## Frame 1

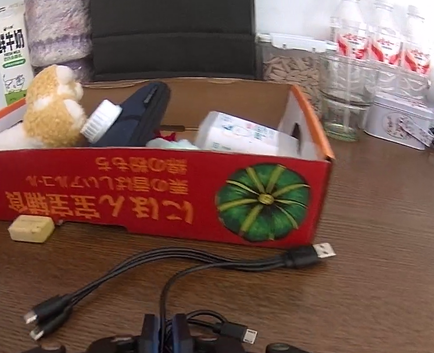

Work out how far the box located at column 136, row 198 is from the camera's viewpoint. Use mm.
219 mm
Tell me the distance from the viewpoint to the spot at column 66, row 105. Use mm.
271 mm
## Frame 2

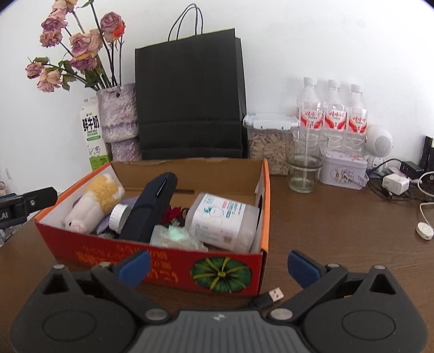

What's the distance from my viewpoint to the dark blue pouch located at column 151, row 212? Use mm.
247 mm
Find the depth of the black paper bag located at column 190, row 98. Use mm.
445 mm
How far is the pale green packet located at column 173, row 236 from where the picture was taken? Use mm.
213 mm
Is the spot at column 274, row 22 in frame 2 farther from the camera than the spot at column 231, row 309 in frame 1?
Yes
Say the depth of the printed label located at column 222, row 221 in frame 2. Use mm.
241 mm
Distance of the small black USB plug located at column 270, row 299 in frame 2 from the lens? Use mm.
183 mm
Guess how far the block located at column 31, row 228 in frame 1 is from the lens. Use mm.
222 mm
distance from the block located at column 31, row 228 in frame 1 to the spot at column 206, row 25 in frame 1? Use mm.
374 mm
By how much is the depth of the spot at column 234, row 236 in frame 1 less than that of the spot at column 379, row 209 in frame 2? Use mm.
93 mm
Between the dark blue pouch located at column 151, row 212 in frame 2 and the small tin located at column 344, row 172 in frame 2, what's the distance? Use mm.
384 mm
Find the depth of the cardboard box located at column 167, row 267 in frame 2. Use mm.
191 mm
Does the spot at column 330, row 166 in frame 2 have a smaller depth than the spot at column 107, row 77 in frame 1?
Yes
